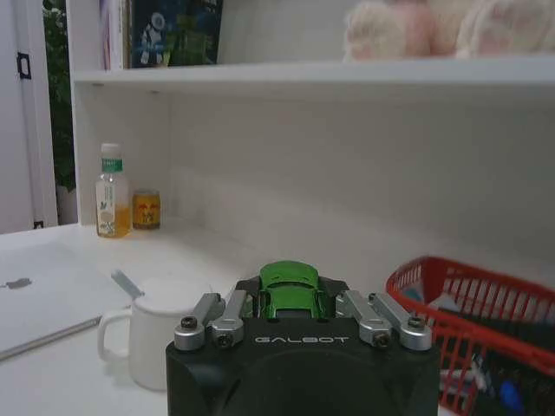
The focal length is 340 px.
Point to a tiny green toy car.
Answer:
[286, 284]

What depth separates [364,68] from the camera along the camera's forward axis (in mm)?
302

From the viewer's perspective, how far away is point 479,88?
27.3cm

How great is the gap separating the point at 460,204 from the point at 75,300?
22.25 inches

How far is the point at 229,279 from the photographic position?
623mm

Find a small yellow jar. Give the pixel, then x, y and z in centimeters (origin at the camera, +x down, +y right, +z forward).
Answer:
(146, 211), at (0.1, -30.1, 79.8)

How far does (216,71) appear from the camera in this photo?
427 millimetres

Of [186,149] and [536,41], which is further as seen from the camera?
[186,149]

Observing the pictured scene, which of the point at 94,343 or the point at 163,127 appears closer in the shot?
the point at 94,343

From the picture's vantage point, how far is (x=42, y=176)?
1977 millimetres

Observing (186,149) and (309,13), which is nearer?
(309,13)

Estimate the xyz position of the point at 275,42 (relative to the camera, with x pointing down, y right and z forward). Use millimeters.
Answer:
(-326, 2, 655)

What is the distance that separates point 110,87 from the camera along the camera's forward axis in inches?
30.92

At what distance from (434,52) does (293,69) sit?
148mm

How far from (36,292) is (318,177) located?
0.487m

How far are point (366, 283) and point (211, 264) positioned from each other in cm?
29.8

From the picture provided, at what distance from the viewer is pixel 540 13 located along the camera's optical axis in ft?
0.761

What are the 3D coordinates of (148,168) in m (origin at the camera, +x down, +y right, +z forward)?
(-0.112, -0.335, 0.907)

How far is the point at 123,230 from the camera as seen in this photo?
76.5 centimetres
